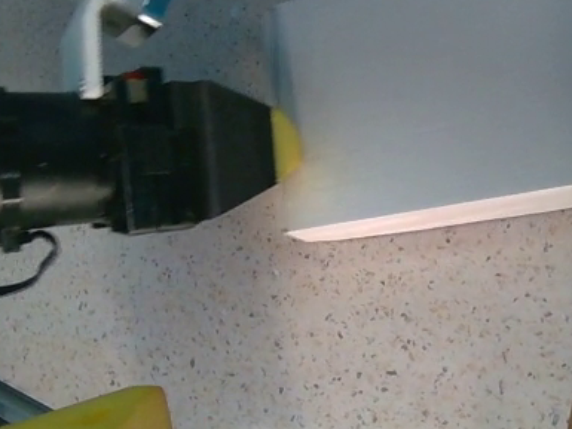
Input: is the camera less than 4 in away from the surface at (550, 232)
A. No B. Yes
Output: A. No
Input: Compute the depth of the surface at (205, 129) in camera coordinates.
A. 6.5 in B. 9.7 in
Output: B. 9.7 in
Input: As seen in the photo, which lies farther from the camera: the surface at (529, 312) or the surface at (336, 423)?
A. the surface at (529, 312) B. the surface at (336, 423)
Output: B. the surface at (336, 423)
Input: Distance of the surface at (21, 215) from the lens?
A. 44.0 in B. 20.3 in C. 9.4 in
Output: C. 9.4 in
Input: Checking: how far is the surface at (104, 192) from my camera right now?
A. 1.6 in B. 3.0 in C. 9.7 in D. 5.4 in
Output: C. 9.7 in
